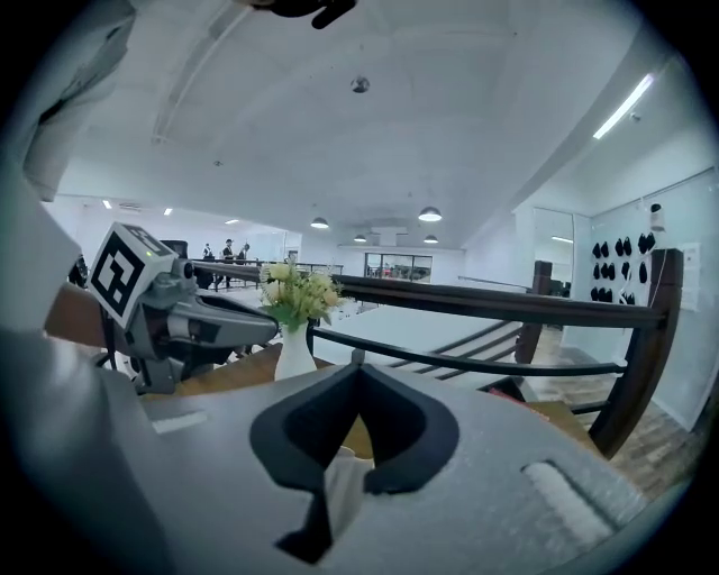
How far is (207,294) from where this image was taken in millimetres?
153

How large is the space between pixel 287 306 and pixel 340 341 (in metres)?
0.38

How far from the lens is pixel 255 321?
147 mm

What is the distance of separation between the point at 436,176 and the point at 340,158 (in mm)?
2177

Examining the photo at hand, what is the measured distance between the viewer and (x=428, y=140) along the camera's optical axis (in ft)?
7.96

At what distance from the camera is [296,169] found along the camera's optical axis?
3.31 metres

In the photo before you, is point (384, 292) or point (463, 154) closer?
point (384, 292)

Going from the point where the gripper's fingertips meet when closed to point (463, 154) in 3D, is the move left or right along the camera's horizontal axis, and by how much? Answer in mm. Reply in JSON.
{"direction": "right", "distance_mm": 2007}

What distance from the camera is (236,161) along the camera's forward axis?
2682mm

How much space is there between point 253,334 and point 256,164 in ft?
14.53

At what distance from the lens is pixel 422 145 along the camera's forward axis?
2556 mm

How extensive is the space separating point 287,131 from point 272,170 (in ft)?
3.87

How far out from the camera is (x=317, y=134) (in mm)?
2429

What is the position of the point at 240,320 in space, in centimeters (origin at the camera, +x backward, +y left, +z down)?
(-13.6, 11.1, 3.6)

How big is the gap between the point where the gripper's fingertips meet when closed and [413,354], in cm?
46.9

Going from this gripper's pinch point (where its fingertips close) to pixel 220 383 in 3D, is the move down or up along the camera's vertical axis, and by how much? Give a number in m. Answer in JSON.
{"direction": "down", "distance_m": 0.219}

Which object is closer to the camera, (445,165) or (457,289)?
(457,289)

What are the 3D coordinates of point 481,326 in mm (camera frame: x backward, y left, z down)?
(-1650, -1377, 502)

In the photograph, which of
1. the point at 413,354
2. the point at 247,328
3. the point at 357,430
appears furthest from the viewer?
the point at 413,354

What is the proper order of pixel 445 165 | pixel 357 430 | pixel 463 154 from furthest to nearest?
pixel 445 165
pixel 463 154
pixel 357 430

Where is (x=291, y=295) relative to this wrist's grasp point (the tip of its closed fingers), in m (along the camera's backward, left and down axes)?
(-0.183, 0.116, -0.028)

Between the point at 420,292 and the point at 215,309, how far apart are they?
456mm

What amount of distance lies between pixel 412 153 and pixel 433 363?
3.75 metres

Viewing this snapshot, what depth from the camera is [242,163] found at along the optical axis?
2794mm

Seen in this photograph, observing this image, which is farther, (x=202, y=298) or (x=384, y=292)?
(x=384, y=292)

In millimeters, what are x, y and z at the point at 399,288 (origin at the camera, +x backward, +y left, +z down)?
(-490, -116, 17)

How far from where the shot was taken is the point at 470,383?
5.179 feet
